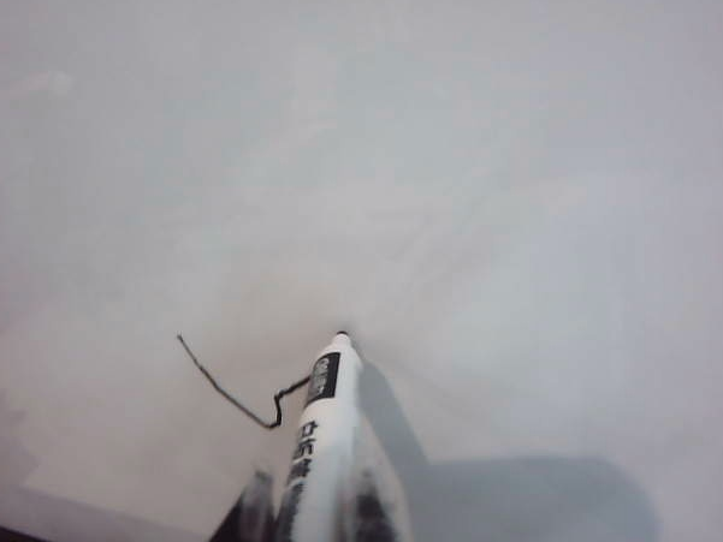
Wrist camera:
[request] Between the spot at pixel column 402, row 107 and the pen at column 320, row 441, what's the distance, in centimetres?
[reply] 8.8 cm
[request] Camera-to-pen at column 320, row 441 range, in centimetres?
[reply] 11.2 cm
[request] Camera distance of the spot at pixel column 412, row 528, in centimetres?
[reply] 23.6 cm
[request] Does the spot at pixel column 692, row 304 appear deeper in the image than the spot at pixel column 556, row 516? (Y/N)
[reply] N
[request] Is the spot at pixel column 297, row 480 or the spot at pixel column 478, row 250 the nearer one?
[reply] the spot at pixel column 297, row 480
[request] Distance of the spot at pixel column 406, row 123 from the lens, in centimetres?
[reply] 14.8 cm
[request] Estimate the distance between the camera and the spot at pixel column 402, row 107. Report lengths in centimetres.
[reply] 14.6 cm
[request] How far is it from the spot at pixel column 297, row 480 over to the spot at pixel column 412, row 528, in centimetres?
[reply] 15.6 cm
